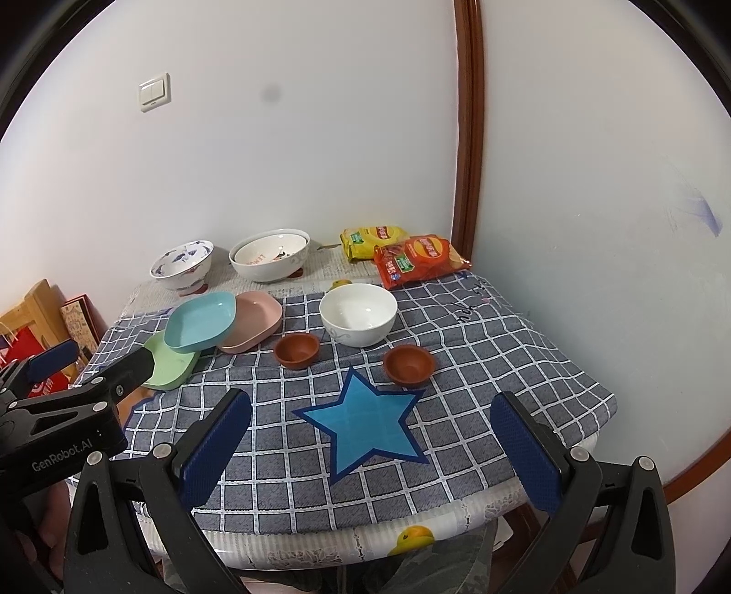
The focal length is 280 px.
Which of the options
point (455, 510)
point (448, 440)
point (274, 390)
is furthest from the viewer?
point (274, 390)

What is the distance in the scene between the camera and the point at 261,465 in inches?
11.23

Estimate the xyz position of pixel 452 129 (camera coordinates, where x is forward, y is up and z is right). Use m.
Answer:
(0.637, 0.502, 0.224)

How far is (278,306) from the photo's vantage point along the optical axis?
48.9 centimetres

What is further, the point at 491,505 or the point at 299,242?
the point at 299,242

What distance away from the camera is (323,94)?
0.525 m

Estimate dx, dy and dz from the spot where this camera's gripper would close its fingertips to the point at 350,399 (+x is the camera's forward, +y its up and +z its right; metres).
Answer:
(0.237, -0.082, -0.030)

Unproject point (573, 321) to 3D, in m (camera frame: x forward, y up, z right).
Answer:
(0.464, -0.021, 0.408)

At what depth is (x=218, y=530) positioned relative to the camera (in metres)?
0.207

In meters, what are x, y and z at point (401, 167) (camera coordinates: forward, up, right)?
(0.680, 0.383, 0.080)

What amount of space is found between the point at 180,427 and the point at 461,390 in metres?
0.405

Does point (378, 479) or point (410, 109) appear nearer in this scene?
point (378, 479)

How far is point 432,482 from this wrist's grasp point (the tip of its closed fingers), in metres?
0.219

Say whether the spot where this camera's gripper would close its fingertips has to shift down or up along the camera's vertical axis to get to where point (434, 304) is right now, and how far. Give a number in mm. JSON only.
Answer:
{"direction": "up", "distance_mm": 50}

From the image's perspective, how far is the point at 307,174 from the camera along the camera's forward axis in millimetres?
638

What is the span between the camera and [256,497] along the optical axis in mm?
250

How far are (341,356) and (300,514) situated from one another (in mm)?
243

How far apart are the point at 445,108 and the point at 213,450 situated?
830 mm

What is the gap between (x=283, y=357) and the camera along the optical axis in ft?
1.336

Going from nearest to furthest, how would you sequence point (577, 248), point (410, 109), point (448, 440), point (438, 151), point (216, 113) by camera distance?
point (448, 440) → point (577, 248) → point (216, 113) → point (410, 109) → point (438, 151)

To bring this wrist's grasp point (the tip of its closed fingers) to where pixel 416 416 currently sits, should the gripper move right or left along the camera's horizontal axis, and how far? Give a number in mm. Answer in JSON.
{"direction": "right", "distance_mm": 56}

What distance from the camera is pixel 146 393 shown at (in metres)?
0.345

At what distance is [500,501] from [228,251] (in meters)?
0.797

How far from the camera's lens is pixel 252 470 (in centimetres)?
27.8

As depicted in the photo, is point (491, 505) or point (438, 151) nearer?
point (491, 505)

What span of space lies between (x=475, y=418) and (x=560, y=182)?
0.466 metres

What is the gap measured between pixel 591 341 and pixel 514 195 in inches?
14.70
